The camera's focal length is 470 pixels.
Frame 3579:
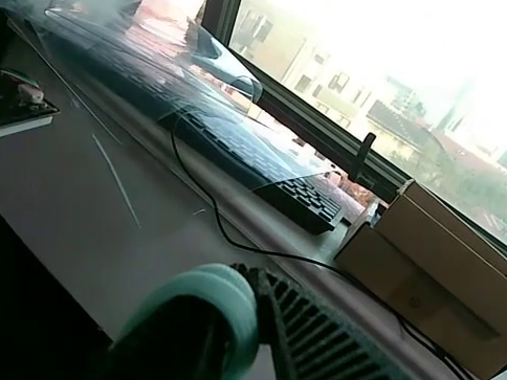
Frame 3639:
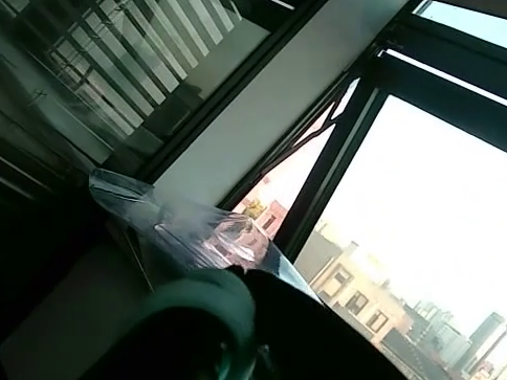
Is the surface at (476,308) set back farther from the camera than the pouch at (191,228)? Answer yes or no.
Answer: yes
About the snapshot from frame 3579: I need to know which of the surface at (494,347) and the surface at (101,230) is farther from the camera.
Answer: the surface at (101,230)
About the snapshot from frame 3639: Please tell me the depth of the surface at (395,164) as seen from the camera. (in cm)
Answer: 85.3 cm
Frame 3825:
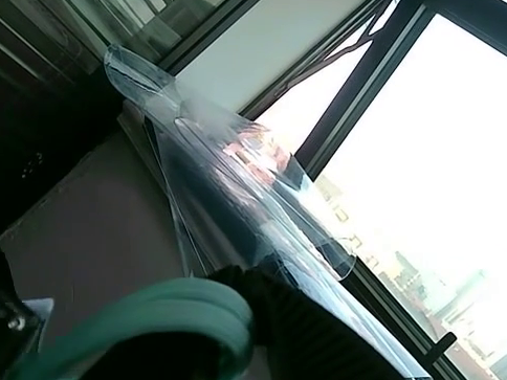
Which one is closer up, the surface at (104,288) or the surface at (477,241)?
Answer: the surface at (104,288)
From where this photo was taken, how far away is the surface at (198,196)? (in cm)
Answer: 43.8 cm
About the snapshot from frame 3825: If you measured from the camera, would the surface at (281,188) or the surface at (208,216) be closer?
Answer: the surface at (208,216)
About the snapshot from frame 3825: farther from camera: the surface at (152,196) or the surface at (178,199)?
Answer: the surface at (152,196)
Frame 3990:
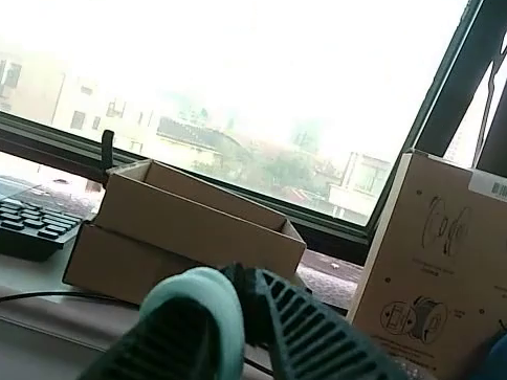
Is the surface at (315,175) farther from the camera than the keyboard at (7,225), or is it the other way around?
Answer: the surface at (315,175)
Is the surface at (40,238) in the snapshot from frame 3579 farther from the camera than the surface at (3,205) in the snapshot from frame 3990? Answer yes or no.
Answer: yes
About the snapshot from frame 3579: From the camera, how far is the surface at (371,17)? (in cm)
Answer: 75.4 cm
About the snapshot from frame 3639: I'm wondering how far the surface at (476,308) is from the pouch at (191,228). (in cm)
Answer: 45.6 cm
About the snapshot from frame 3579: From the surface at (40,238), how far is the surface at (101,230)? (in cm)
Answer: 11.0 cm
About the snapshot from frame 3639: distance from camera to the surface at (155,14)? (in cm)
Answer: 64.1 cm
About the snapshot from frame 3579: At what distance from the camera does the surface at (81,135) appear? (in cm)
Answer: 58.9 cm
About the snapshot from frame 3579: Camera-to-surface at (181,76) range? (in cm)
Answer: 55.0 cm
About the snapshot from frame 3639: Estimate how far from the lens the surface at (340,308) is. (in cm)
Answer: 80.6 cm
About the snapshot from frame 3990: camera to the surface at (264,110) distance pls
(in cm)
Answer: 68.9 cm
